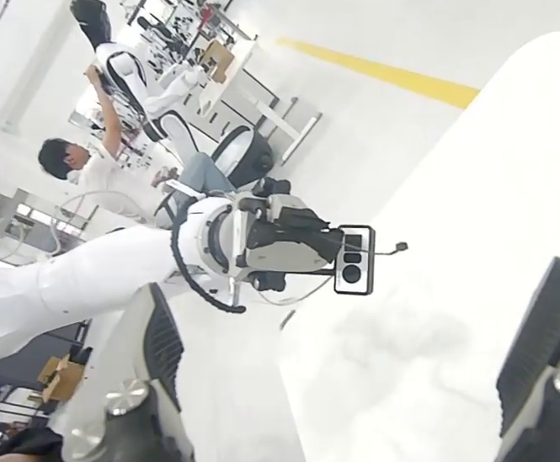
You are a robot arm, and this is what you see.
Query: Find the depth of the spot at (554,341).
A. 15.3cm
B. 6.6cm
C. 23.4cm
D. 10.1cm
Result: B
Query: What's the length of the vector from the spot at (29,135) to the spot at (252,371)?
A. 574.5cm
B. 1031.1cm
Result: A
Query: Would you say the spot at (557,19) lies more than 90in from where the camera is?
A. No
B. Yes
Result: A
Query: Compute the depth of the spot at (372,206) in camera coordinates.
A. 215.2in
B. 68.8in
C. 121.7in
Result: B
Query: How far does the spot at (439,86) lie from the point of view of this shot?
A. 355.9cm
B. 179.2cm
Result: B
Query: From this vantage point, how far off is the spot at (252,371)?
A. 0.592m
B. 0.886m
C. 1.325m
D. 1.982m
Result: D
